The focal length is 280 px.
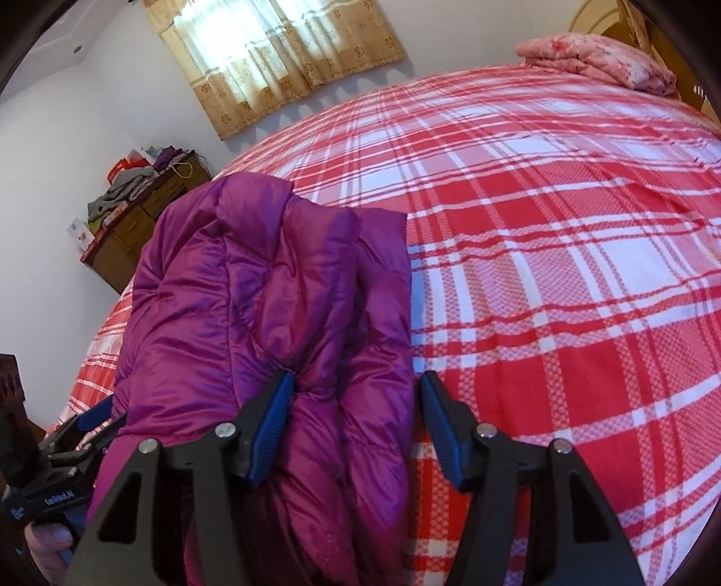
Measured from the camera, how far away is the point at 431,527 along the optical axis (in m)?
0.08

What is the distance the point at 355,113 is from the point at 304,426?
0.70 metres

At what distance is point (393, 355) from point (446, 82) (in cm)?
80.1

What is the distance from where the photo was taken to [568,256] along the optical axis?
0.375 ft

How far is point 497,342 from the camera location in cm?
10.8

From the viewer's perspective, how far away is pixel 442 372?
0.370ft

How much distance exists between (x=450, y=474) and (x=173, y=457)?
0.276ft

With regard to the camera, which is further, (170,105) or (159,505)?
(170,105)

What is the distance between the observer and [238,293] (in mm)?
114

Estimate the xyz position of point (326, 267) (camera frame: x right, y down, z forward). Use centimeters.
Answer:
(-1.0, -1.5, 10.4)

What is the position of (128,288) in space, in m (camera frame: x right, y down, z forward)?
(-0.502, -0.043, 0.470)

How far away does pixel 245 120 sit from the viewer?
1.57 m

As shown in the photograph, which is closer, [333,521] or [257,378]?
[333,521]

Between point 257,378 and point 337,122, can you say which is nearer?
point 257,378

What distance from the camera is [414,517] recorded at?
8.2 cm

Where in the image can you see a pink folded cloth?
(599,59)

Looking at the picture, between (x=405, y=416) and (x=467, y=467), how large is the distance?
0.04 meters

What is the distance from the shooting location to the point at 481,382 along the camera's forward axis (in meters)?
0.10
